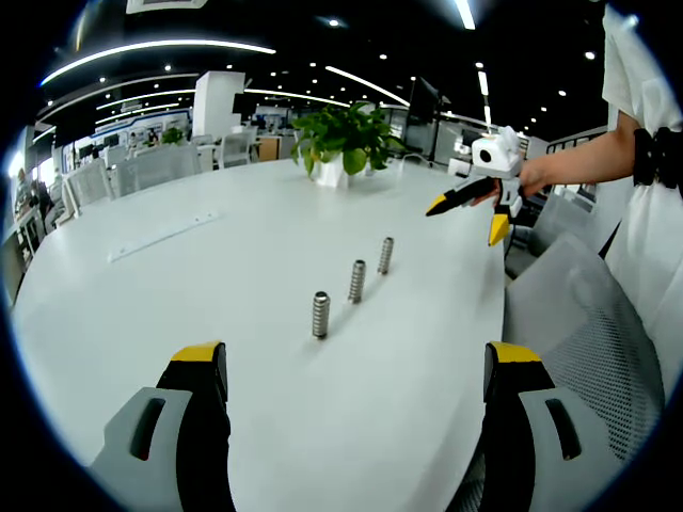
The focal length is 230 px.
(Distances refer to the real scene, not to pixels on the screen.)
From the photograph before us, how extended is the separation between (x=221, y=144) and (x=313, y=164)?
2.440m

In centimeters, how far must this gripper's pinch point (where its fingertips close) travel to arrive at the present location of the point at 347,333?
12.5

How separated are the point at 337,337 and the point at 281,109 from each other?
261.27 inches

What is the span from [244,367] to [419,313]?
21.6cm

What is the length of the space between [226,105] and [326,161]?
547.4 cm

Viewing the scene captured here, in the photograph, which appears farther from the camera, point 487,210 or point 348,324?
point 487,210

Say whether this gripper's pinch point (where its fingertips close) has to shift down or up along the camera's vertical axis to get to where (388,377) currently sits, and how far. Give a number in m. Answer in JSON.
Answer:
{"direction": "down", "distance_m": 0.063}

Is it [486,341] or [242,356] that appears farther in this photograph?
[486,341]

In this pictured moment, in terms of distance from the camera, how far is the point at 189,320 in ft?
0.678

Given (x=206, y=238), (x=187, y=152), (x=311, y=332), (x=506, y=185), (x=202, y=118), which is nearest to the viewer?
(x=311, y=332)

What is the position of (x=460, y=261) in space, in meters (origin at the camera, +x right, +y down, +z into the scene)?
(0.213, 0.021, 0.408)

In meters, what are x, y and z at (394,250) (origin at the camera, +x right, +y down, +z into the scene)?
(0.079, -0.002, 0.414)

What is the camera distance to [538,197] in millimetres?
2272

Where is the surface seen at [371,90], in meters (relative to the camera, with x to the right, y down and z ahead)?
(0.544, -4.299, 4.935)

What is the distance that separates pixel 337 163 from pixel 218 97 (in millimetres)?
5526

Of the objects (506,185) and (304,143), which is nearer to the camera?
(506,185)

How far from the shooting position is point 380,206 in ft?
2.088

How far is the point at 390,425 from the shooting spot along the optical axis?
0.148 m

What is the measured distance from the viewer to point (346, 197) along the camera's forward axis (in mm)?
667

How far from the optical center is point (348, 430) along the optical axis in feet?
0.464

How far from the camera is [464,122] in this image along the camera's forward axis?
4926mm

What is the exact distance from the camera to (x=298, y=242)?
0.395 meters

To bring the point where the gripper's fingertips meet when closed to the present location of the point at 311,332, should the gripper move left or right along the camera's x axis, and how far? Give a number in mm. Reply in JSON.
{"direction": "left", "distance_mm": 47}

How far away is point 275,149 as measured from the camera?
407.2 cm

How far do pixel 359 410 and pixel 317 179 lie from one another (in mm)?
723

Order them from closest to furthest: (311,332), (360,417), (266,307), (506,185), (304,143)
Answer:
(360,417) → (311,332) → (266,307) → (506,185) → (304,143)

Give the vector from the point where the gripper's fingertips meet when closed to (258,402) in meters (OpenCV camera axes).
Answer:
(-0.083, 0.071, 0.035)
